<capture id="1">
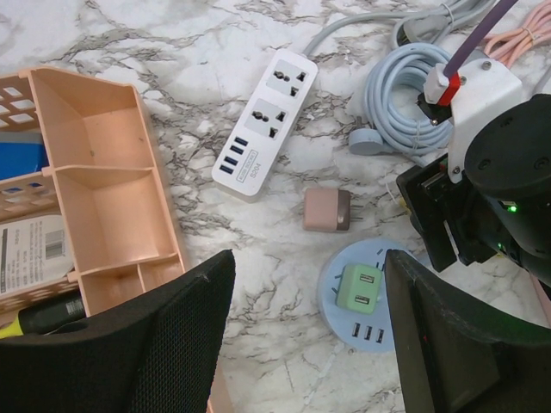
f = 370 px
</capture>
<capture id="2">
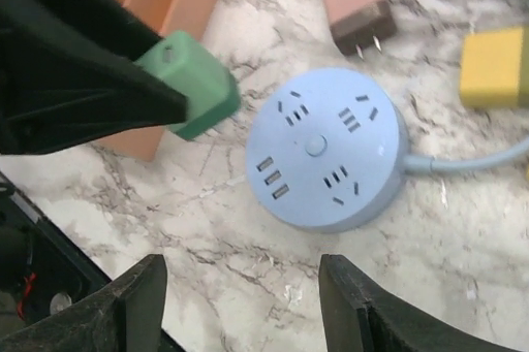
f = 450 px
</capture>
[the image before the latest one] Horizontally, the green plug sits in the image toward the right.
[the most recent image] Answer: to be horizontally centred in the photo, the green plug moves right.
